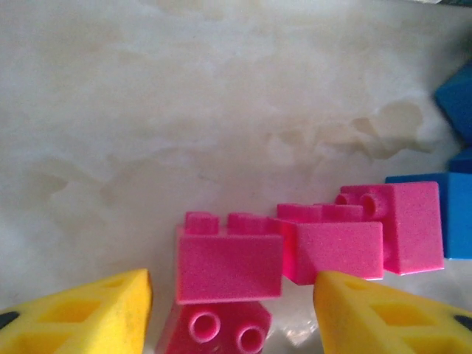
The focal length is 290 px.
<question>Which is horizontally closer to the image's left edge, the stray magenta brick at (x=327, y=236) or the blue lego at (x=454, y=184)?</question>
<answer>the stray magenta brick</answer>
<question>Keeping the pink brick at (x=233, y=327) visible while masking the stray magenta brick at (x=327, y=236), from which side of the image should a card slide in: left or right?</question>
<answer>right</answer>
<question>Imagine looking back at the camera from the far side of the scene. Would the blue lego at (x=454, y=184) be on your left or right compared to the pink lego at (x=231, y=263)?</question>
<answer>left</answer>
